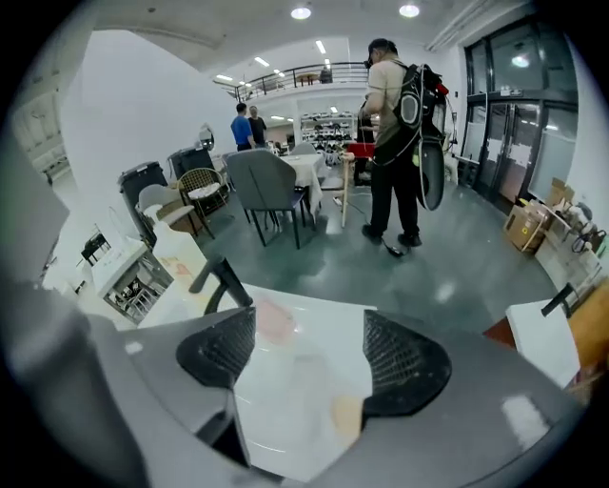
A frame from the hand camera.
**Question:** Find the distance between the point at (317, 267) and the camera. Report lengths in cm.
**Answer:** Approx. 105.6 cm.

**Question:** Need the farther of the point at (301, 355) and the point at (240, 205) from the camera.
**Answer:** The point at (240, 205).

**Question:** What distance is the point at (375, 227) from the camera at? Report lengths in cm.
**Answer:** Approx. 116.9 cm.

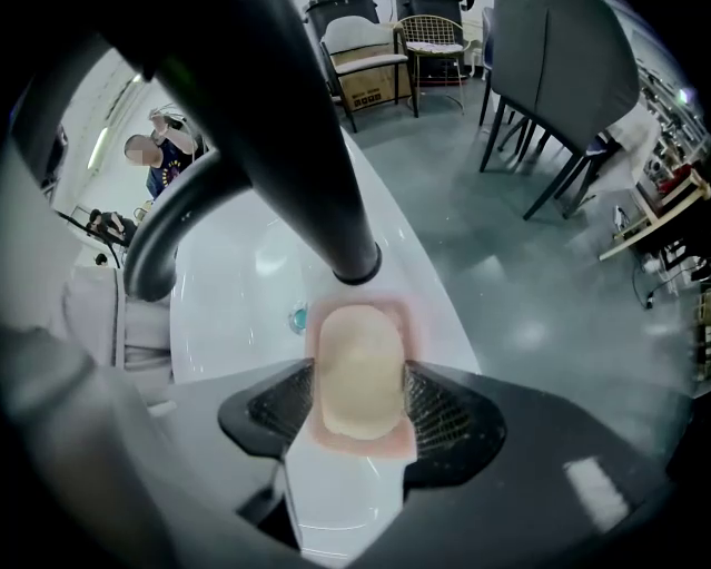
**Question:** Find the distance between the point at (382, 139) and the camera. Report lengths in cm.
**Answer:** Approx. 82.0 cm.

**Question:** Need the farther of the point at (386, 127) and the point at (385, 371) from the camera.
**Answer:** The point at (386, 127).

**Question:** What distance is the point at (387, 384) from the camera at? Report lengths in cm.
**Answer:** Approx. 9.6 cm.

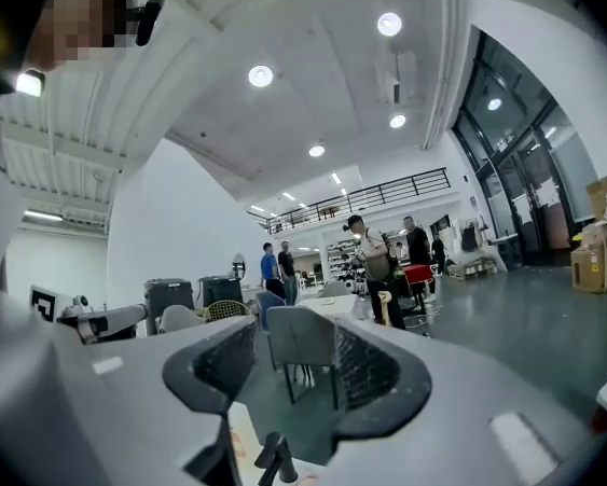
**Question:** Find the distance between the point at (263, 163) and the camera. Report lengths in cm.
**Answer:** Approx. 633.8 cm.

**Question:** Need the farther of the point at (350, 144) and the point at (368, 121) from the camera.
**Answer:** The point at (350, 144).

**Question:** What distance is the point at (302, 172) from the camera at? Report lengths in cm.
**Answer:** Approx. 666.4 cm.

